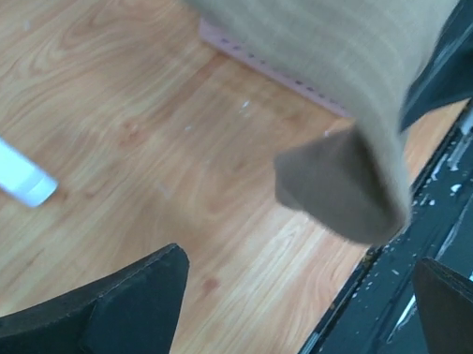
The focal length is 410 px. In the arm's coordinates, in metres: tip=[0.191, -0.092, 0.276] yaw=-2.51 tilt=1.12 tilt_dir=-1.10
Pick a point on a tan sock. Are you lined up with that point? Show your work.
Tan sock: at (347, 34)
Where the gripper would land if lowered straight down: (212, 285)
Error right in the picture ≈ -0.010 m (measured in the arm's xy plane; from this camera angle, the point appears right of the landing spot)
Error up in the picture ≈ 0.048 m
Picture right, in the arm's axes = (cos(yaw), sin(yaw)) = (cos(-2.51), sin(-2.51)) = (-0.807, -0.590)
Picture up, in the arm's axes = (-sin(yaw), cos(yaw)) = (0.590, -0.807)
Move = error right * picture right + error up * picture up = -0.010 * (-0.807, -0.590) + 0.048 * (0.590, -0.807) = (0.036, -0.033) m
Target = tip + move = (0.191, -0.092) + (0.036, -0.033) = (0.227, -0.125) m
Distance to move = sqrt(0.036^2 + (-0.033)^2) = 0.049 m
Lined up (within 0.02 m)? 0.049 >= 0.02, so no
